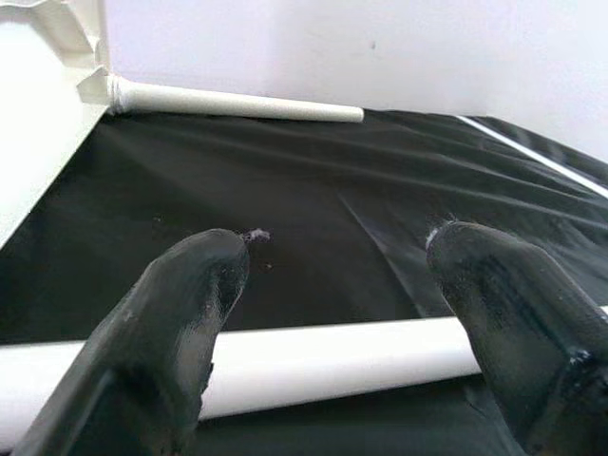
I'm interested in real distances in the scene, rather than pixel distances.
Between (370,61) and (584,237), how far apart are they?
42.7 cm

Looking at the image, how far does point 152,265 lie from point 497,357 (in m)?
0.068

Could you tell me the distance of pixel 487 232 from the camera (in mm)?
84

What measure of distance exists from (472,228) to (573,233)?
0.423 meters

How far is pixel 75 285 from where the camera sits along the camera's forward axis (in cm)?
23.5

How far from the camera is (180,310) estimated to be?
0.065 metres

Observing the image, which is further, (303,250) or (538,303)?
(303,250)

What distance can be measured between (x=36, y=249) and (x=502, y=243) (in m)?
0.291

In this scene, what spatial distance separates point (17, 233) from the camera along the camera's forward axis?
0.906ft

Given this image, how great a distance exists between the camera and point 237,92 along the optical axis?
63.3 cm

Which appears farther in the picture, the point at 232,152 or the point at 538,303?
the point at 232,152

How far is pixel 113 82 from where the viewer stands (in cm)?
51.5

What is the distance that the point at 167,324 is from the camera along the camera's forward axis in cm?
6.2

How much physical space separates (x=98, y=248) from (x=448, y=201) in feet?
1.191

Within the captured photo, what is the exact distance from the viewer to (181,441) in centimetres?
6.7

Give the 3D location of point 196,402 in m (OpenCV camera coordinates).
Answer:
(-0.021, 0.033, 0.070)

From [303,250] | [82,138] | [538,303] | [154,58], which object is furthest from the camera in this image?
[154,58]

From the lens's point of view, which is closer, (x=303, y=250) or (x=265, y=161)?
(x=303, y=250)

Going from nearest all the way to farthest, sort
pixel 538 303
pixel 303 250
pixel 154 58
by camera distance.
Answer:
pixel 538 303
pixel 303 250
pixel 154 58

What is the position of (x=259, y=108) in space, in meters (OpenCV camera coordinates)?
(-0.073, -0.174, 0.583)

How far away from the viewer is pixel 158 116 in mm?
540

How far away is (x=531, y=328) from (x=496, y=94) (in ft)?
2.637

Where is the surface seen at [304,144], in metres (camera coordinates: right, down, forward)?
(-0.005, -0.109, 0.529)
